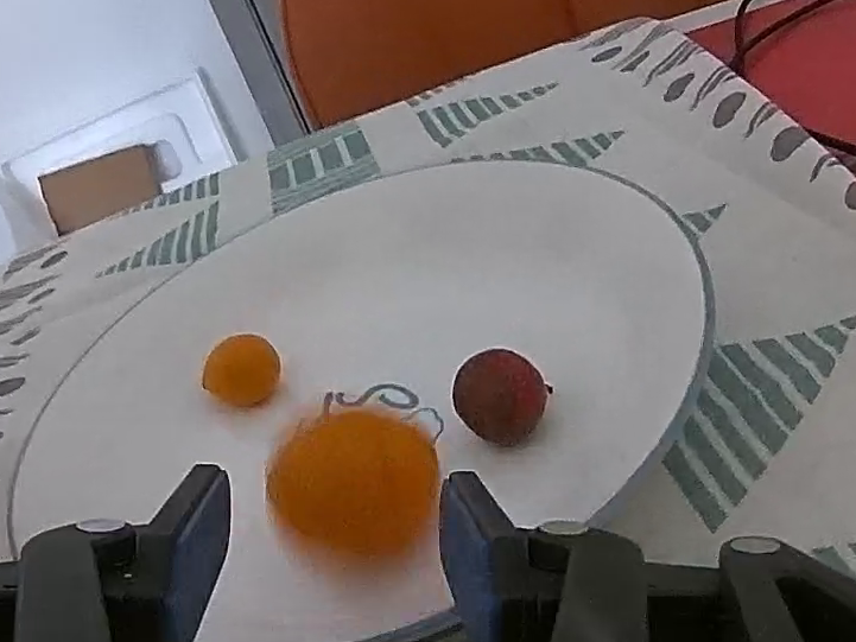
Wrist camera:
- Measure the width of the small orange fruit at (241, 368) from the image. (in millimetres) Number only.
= 27
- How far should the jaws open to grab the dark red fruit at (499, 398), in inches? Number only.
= 1.0
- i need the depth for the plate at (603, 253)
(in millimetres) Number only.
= 254
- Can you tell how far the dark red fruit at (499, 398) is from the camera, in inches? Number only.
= 8.9
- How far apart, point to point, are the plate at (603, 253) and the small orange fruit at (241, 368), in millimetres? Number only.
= 122
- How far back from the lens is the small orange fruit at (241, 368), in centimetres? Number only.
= 29.2
